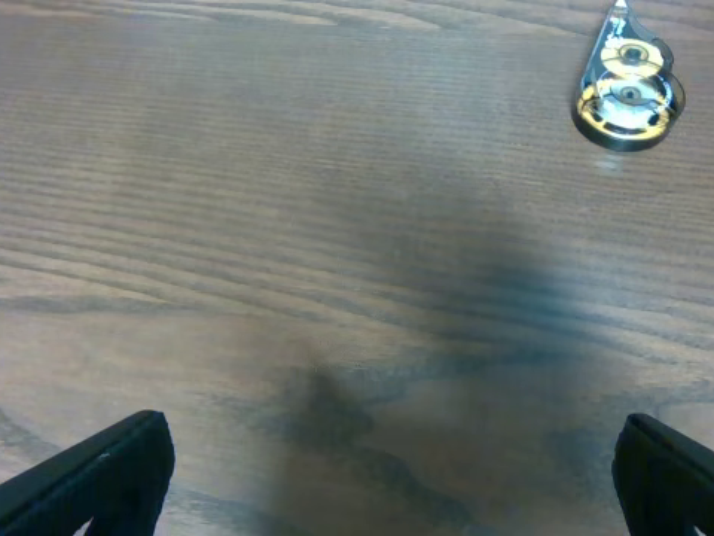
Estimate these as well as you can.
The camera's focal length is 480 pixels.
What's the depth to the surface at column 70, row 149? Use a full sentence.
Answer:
The surface at column 70, row 149 lies at roughly 260 mm from the camera.
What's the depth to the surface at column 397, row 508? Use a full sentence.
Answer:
The surface at column 397, row 508 lies at roughly 162 mm from the camera.
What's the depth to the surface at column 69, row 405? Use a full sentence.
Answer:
The surface at column 69, row 405 lies at roughly 195 mm from the camera.
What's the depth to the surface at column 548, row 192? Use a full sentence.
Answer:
The surface at column 548, row 192 lies at roughly 210 mm from the camera.
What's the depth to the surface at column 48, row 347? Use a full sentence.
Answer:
The surface at column 48, row 347 lies at roughly 208 mm from the camera.
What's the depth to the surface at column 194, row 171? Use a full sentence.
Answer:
The surface at column 194, row 171 lies at roughly 242 mm from the camera.
